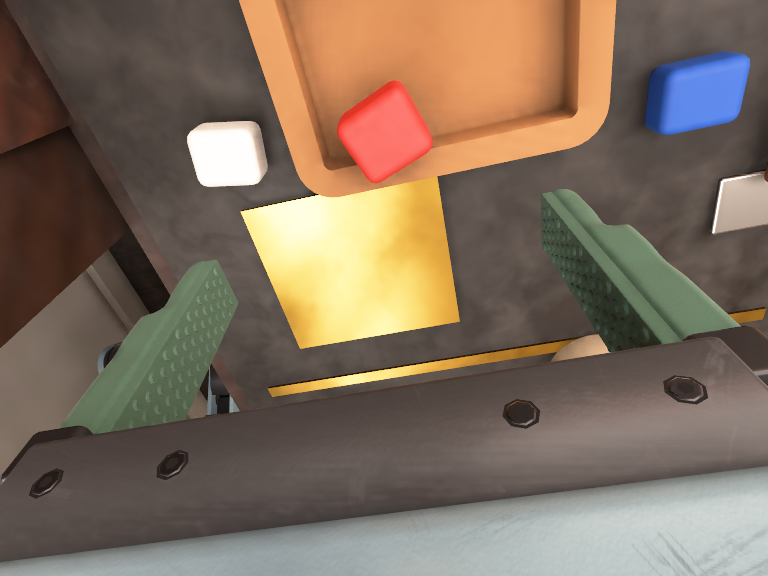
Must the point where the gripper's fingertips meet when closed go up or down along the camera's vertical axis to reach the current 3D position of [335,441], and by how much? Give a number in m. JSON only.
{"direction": "down", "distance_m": 0.034}

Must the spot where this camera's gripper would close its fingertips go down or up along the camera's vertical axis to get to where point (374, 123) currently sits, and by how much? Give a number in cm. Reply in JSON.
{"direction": "up", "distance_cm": 9.6}

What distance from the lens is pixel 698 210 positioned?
1.325ft

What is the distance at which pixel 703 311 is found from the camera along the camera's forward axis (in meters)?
0.083

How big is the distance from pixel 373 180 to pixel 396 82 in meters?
0.067

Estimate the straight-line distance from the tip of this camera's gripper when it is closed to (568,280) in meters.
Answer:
0.062

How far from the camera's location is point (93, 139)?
379 millimetres

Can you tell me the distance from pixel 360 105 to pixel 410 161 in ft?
0.166

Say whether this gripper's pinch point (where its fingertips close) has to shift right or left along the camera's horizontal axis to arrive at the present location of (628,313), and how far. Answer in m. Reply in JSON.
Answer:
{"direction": "right", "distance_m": 0.053}

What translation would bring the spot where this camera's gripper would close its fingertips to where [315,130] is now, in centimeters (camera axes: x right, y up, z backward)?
(-5.1, 10.8, -18.2)

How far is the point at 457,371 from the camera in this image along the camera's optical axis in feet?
1.699

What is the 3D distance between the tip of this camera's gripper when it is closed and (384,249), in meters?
0.268

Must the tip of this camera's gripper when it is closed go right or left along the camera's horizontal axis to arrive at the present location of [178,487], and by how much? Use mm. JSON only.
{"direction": "left", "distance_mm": 26}

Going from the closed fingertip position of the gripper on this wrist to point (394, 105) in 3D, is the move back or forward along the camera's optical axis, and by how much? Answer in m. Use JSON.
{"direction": "forward", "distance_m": 0.130}

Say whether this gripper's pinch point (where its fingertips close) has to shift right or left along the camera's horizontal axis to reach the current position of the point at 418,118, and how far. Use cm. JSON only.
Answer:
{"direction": "right", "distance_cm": 2.5}

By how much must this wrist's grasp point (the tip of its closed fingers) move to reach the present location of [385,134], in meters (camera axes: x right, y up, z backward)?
(0.003, 0.090, -0.140)

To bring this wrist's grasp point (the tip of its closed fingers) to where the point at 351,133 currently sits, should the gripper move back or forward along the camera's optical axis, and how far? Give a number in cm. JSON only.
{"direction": "forward", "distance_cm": 14.0}

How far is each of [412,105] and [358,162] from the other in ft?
0.171

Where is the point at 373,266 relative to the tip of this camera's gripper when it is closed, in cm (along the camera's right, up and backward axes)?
(-0.8, 0.9, -27.8)

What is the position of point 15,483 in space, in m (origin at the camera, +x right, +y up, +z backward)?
(-0.057, -0.030, -0.068)
